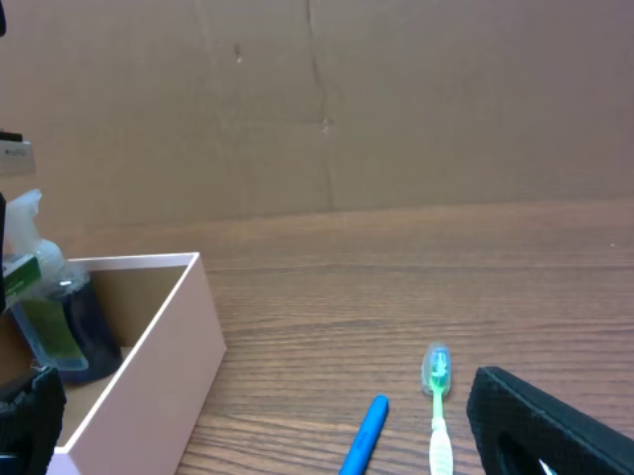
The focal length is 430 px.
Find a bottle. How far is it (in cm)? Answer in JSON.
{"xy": [57, 312], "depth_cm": 35.6}
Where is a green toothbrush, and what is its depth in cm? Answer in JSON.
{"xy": [436, 360], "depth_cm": 31.2}
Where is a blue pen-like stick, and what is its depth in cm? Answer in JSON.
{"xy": [362, 447], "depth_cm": 26.9}
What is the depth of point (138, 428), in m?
0.249
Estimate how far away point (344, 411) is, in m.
0.313
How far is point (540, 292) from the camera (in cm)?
38.9
